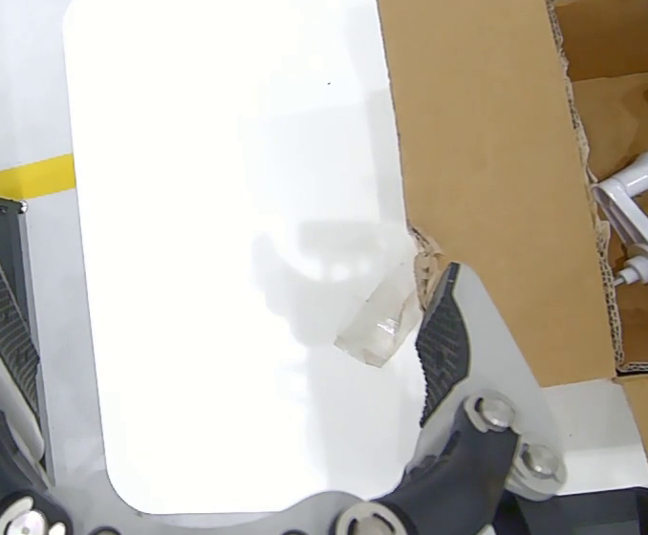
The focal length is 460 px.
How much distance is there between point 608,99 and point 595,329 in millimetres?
275

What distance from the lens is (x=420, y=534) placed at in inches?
2.93

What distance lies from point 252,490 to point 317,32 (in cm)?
46.0

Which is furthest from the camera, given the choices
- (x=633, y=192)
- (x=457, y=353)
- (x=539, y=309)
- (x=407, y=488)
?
(x=633, y=192)

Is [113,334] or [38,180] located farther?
[38,180]

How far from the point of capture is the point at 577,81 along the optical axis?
46.8cm

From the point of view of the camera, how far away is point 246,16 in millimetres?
464

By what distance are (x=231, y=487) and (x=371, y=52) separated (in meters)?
0.45

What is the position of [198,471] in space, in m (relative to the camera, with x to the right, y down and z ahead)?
(-0.121, 0.203, 0.449)

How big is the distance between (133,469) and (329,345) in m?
0.24

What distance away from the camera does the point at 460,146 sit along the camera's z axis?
0.27 metres

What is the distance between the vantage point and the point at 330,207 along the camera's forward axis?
0.46m

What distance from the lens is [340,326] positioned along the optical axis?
0.46 m

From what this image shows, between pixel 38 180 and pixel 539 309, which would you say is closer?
pixel 539 309

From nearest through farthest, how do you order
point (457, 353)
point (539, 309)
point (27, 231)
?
point (457, 353), point (539, 309), point (27, 231)

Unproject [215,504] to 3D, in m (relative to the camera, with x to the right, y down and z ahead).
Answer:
(-0.103, 0.233, 0.449)

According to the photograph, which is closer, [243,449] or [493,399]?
[493,399]

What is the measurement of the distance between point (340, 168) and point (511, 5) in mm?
204

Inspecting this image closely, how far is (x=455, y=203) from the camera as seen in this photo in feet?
0.88

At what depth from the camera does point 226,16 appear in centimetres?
46.3

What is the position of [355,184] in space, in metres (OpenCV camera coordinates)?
(0.030, -0.080, 0.463)

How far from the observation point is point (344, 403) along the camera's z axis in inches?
17.92

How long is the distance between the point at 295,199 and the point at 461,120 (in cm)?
21.3
